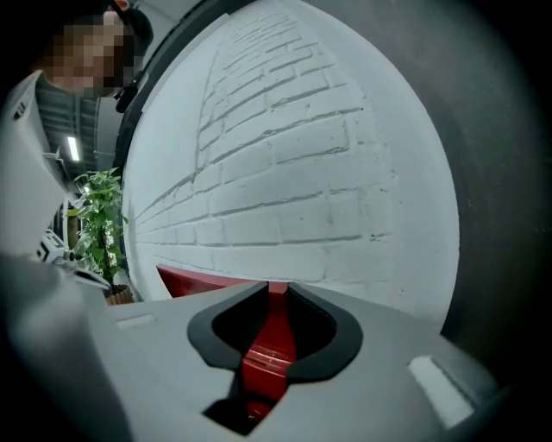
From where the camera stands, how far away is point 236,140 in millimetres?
240

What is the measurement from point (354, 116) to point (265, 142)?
0.151 m

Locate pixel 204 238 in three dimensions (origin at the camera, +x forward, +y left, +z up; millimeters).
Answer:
(289, 174, -45)

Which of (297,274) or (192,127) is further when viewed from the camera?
(192,127)

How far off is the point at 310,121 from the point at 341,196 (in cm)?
13.0

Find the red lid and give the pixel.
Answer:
[186,280]

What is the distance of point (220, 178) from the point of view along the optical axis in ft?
0.853

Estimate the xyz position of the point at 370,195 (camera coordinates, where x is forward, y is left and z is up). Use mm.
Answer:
(146, -120, 32)

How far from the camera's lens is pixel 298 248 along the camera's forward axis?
19.0 cm

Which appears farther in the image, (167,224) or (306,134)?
(167,224)

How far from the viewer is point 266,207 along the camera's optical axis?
0.212 meters

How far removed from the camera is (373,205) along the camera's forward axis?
0.473 ft

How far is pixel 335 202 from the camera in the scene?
166 millimetres

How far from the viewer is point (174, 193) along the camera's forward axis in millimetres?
362

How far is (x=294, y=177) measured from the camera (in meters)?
0.190

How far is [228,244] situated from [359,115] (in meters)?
0.318

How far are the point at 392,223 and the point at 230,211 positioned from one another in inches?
10.37

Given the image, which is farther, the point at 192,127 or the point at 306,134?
the point at 192,127
